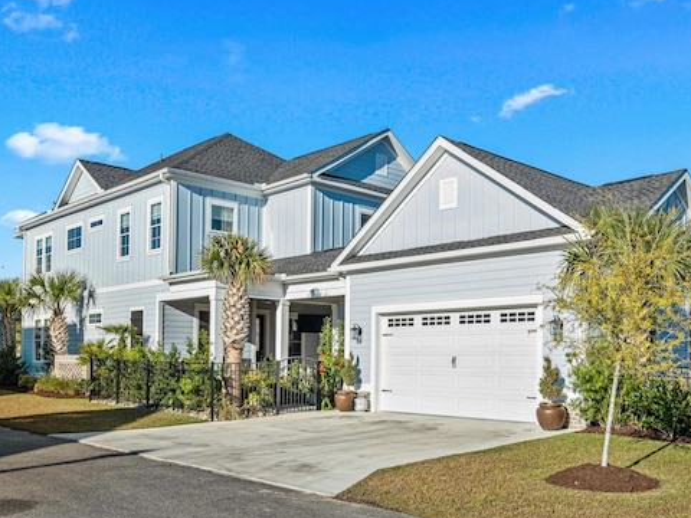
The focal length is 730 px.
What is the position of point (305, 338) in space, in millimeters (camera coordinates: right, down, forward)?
(-1326, 2685, 24455)

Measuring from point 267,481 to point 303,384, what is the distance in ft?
29.4

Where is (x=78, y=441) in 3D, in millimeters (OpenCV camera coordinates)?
(-5023, 3429, 13808)

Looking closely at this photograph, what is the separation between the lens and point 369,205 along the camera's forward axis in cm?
2723

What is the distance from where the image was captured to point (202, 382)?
17385 millimetres

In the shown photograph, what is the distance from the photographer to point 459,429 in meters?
14.4

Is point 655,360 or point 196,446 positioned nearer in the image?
point 655,360

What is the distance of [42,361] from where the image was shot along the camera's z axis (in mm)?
30286

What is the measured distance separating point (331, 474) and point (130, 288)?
55.8 feet

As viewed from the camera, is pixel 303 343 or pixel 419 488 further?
pixel 303 343

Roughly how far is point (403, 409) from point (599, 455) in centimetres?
707

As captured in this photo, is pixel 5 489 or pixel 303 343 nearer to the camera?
pixel 5 489

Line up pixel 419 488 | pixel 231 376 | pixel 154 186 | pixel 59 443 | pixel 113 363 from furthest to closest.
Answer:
pixel 154 186
pixel 113 363
pixel 231 376
pixel 59 443
pixel 419 488

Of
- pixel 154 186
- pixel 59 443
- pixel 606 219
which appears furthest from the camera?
pixel 154 186

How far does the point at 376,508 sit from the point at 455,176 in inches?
418

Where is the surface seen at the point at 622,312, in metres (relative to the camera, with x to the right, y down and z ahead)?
(3.51, 0.68, 9.10)

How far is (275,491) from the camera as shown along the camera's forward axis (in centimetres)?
927

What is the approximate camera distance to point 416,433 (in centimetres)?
1400

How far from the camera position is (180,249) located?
23.8m

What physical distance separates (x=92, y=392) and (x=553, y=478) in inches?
626

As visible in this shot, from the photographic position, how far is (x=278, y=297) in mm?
21462

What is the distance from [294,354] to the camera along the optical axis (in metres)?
24.7

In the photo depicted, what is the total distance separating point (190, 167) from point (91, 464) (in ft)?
48.8
